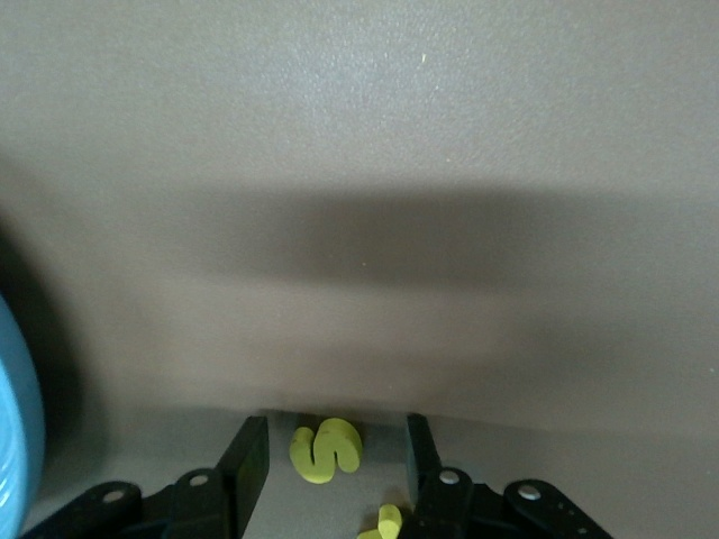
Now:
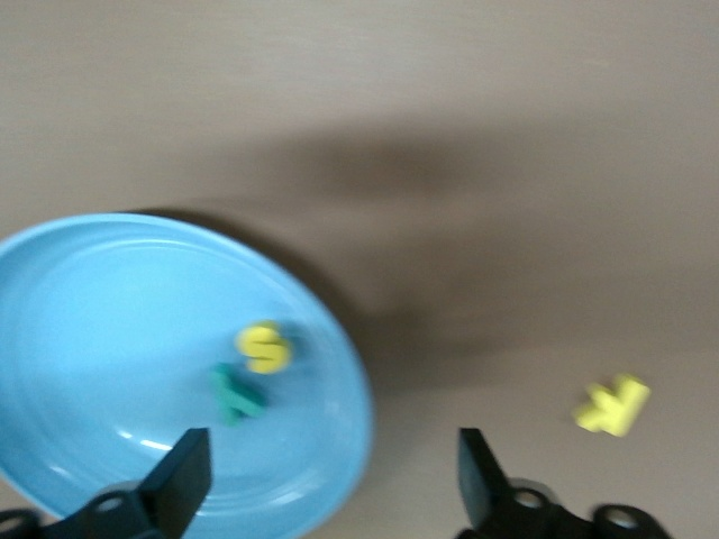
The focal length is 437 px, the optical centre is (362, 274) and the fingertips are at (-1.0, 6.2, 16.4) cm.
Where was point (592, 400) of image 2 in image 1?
[377, 528]
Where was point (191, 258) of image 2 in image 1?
out of view
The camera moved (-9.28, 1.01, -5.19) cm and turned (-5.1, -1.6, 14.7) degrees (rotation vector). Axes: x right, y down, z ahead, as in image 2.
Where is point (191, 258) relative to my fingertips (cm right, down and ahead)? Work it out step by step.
Same point in image 1: out of view, so can't triangulate
Depth ≈ 19.3 cm
Right of the camera = (x - centre x) × depth / focal length = (191 - 362) × 19.3 / 437 = -7.6 cm
Down from the camera = (y - centre y) × depth / focal length = (258 - 274) × 19.3 / 437 = -0.7 cm
From the fingertips = (right, down, depth) - fingertips = (-7.6, -0.7, 19.3) - (-1.0, 6.2, 16.4) = (-6.6, -6.9, 2.9) cm
Is that point where the fingertips would close? no
